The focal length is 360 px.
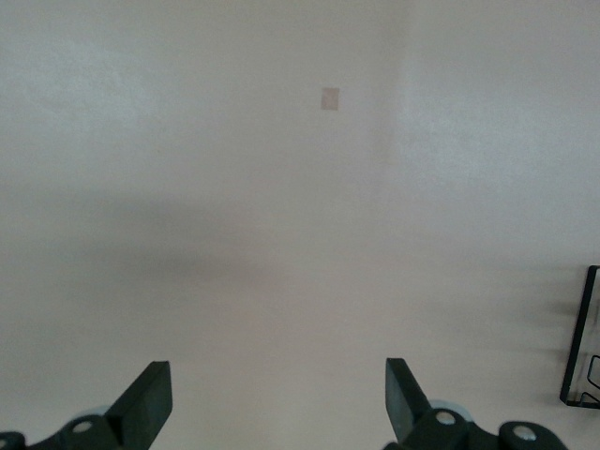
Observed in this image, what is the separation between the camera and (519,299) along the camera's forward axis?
550 mm

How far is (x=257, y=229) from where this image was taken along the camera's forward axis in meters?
0.535

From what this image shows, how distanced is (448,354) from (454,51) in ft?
1.464

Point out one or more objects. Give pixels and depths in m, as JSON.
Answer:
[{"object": "holder", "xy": [580, 347], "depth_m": 0.561}]

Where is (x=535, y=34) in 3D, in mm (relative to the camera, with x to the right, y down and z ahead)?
(313, -262, 485)

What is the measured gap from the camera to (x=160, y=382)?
140 mm

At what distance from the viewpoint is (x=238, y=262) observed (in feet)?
1.785

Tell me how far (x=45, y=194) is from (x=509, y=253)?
691mm

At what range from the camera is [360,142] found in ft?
1.678

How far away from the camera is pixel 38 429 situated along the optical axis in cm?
59.6

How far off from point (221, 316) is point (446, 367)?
0.362 m

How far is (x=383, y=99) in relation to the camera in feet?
1.645

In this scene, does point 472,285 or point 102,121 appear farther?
point 472,285

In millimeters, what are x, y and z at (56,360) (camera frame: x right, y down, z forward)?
(-393, 210, 574)

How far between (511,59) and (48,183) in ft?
2.221

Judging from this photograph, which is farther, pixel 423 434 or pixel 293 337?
pixel 293 337

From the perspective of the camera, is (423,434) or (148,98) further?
(148,98)

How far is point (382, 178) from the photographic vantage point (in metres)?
0.520
